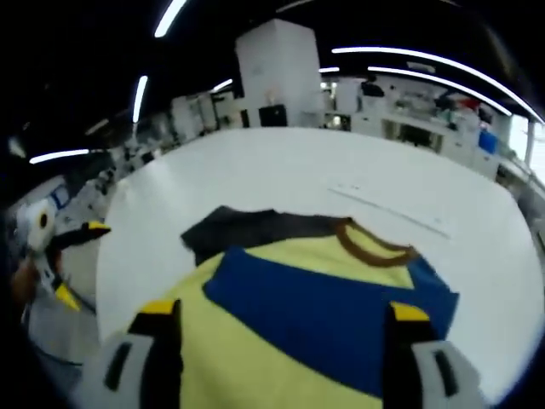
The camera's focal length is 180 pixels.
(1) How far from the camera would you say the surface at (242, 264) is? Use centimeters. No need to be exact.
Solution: 24 centimeters.
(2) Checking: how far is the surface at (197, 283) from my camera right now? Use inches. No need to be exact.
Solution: Approximately 9 inches.
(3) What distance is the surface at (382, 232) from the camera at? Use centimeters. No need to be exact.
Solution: Close to 26 centimeters.
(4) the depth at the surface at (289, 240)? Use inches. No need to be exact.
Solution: The camera is 11 inches from the surface at (289, 240).
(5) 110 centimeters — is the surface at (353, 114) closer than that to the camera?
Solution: No
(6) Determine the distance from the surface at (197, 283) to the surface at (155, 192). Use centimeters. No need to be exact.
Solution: Roughly 53 centimeters in a straight line.
